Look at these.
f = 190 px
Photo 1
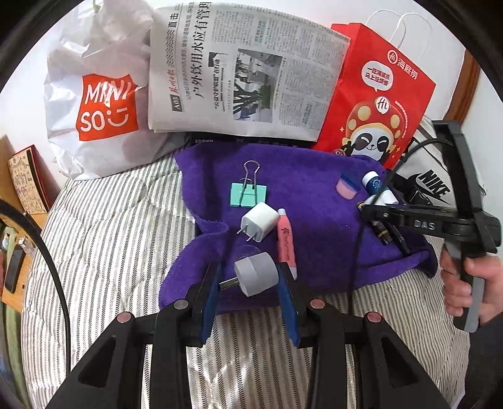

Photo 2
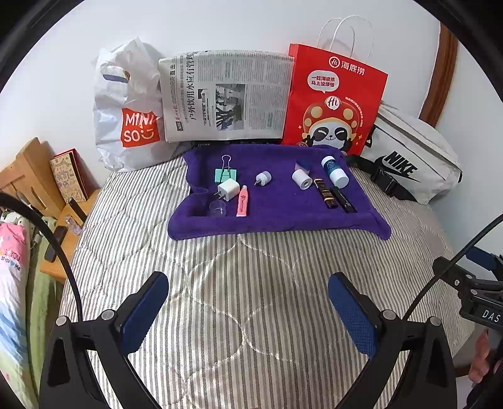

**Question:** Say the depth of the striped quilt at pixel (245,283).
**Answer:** about 10.1 in

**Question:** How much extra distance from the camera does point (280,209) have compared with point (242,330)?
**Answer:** about 4.8 in

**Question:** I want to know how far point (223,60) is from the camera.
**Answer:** about 11.0 in

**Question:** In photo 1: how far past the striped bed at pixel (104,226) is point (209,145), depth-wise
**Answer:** about 2.5 in

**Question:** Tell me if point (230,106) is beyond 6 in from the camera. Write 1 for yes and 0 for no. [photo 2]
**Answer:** 1

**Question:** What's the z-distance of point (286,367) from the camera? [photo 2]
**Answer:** about 7.2 in

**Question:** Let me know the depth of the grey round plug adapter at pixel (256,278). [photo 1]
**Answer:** about 4.1 in

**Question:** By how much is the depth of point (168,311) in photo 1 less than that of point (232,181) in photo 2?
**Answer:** 10.5 in

